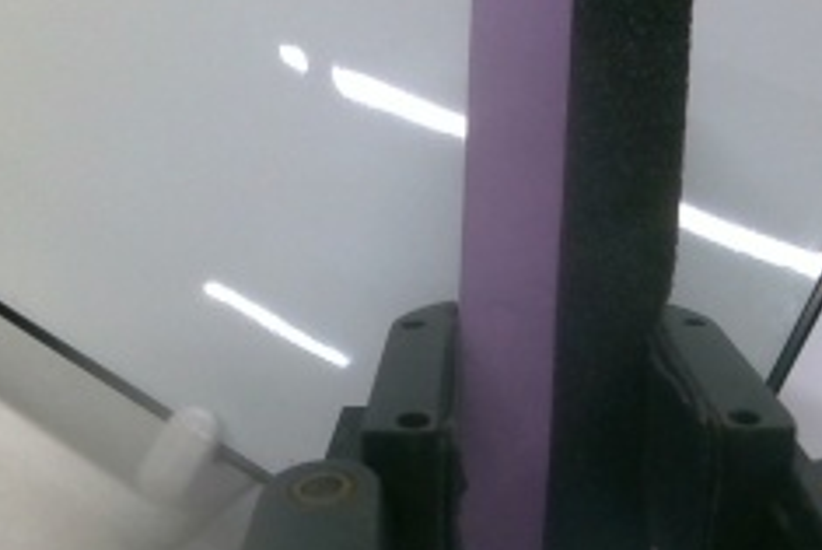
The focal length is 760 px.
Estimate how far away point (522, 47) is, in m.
0.110
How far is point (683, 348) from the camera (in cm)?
10.3
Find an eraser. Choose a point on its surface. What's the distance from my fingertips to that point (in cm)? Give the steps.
Where the fingertips would meet: at (541, 362), depth ≈ 11.2 cm
Eraser: at (578, 250), depth ≈ 12.0 cm
Ahead = object depth - fingertip depth = 12.0 - 11.2 = 0.8 cm
Right of the fingertips ≈ 0.6 cm
Down from the fingertips ≈ -1.7 cm
Straight-line distance = √(ahead² + right² + down²) = √(0.8² + 0.6² + (-1.7)²) = 2.0 cm
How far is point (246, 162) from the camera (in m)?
0.177
